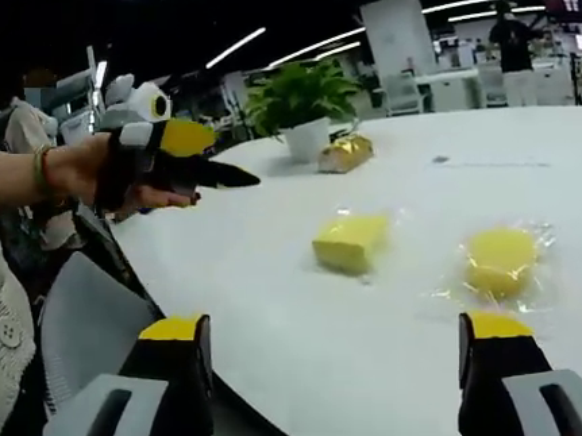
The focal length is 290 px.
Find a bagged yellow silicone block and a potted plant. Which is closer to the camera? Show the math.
Bagged yellow silicone block: at (349, 240), depth: about 35.5 cm
Potted plant: at (295, 103), depth: about 78.6 cm
Compare the depths: 35.5 < 78.6
Closer: bagged yellow silicone block
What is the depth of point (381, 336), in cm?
25.0
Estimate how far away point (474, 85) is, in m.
2.876
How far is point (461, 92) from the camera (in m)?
2.825
